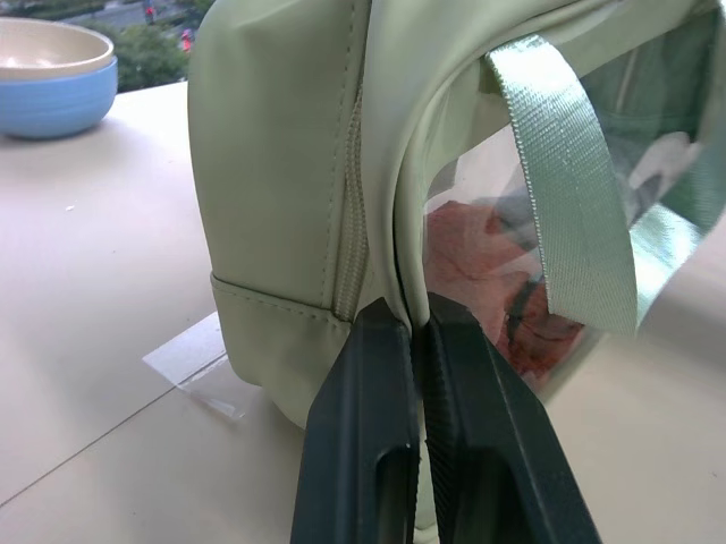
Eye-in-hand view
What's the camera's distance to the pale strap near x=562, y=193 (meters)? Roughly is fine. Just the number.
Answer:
0.09
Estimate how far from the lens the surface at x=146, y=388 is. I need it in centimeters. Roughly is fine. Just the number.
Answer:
20
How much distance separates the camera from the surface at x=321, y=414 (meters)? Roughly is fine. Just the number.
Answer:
0.07
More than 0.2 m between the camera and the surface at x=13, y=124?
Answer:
yes
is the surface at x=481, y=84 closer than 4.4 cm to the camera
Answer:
no
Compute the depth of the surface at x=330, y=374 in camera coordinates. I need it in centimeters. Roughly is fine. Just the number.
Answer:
7
